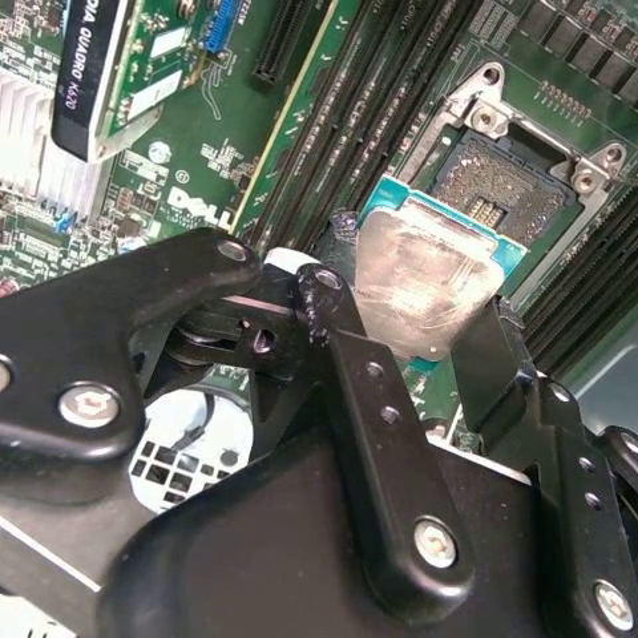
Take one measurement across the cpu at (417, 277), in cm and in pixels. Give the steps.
Physical span ≈ 3.9 cm
Opposite edges: (355, 244), (477, 309)
Span in pixels = √((477 − 355)² + (309 − 244)²) = 138 px
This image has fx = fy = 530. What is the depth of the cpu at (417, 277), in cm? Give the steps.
Depth = focal length × physical span / span in pixels = 530 × 3.9 / 138 = 15.0 cm
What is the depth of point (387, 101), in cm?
18.5
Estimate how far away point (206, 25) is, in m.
0.16
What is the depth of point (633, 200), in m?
0.20
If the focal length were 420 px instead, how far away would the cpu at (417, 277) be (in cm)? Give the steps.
Depth = focal length × physical span / span in pixels = 420 × 3.9 / 138 = 11.9 cm
